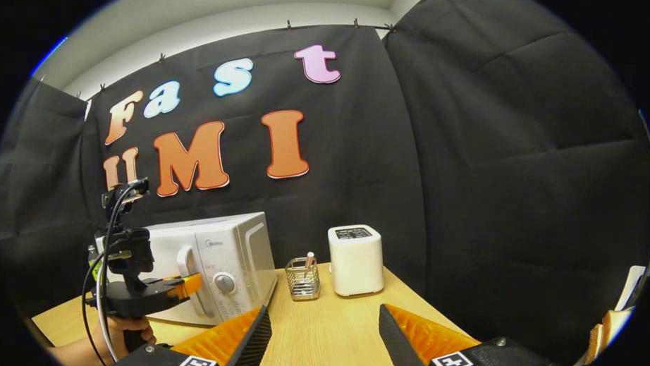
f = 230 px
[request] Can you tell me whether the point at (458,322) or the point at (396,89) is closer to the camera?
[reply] the point at (458,322)
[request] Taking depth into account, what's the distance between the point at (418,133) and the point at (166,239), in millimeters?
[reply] about 976mm
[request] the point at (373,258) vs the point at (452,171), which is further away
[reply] the point at (452,171)
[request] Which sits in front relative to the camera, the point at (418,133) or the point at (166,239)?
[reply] the point at (166,239)
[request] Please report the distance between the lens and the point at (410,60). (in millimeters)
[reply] about 883mm
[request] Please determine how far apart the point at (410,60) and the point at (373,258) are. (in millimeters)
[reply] about 1015mm
